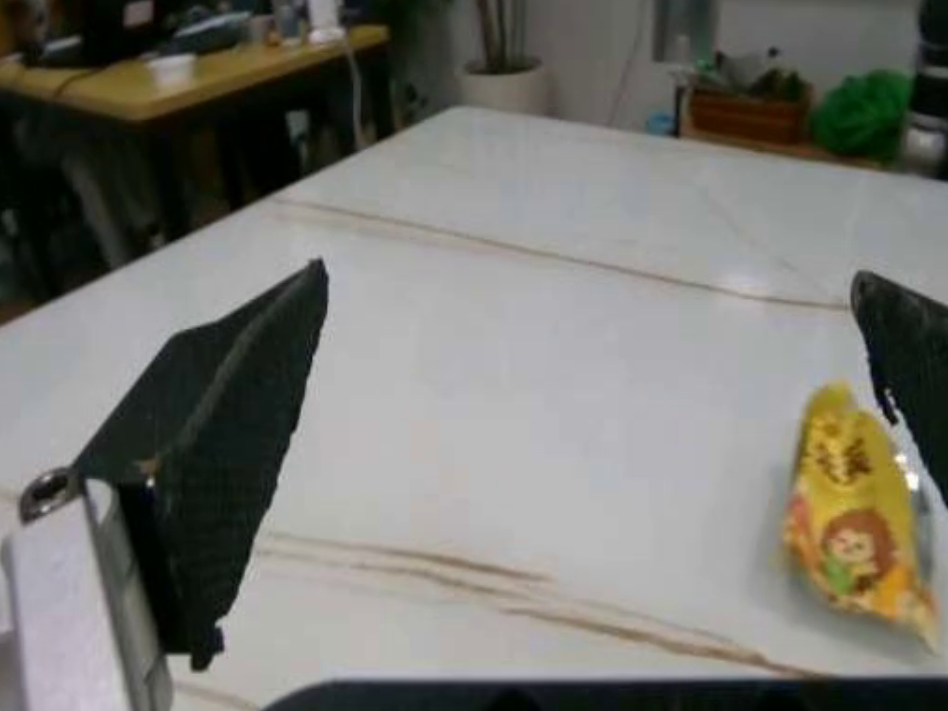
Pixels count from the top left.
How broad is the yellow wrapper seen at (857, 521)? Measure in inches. That'd be about 2.5 inches.
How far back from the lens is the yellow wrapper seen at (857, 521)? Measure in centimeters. About 29.7 centimeters.
